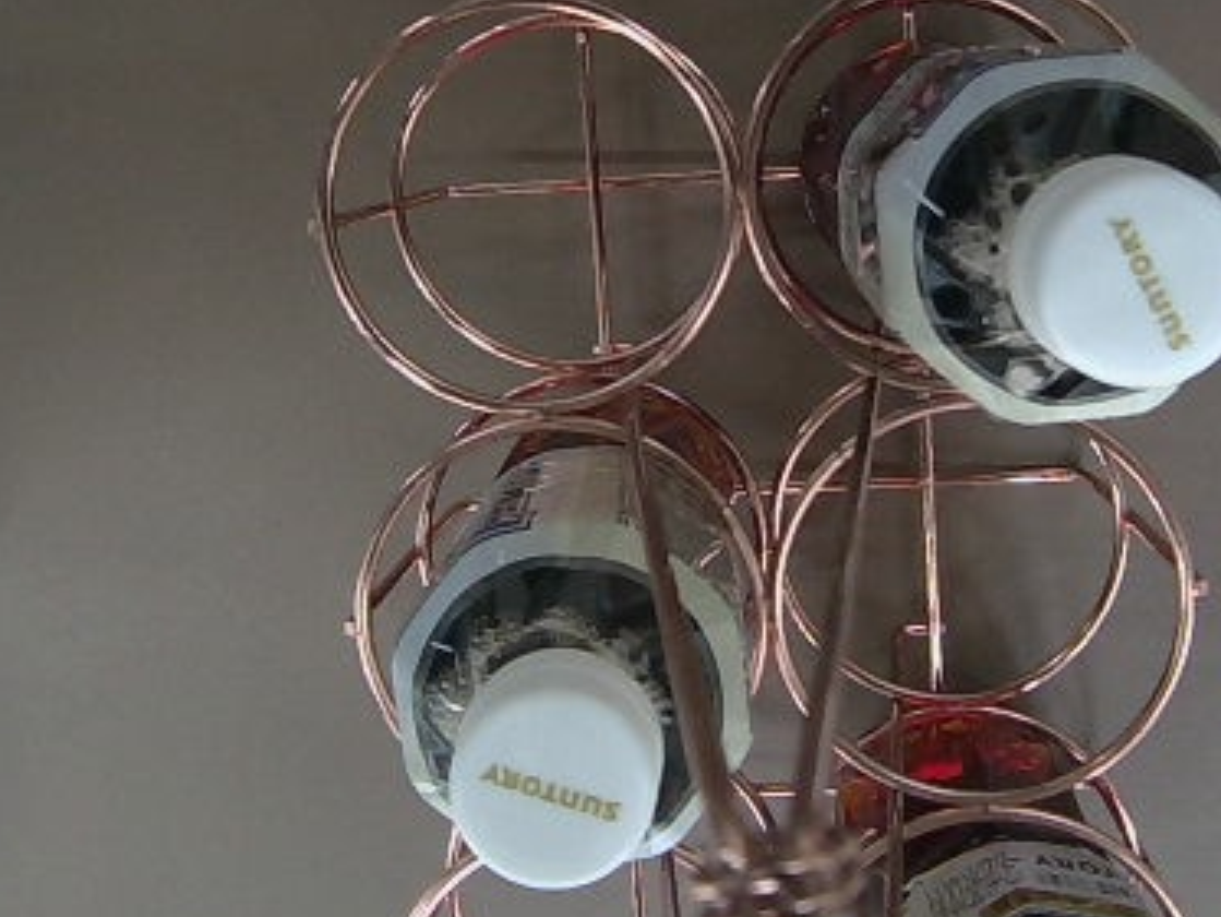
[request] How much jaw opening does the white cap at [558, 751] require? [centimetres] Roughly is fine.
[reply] 3 centimetres
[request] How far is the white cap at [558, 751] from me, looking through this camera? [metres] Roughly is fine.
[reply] 0.22 metres
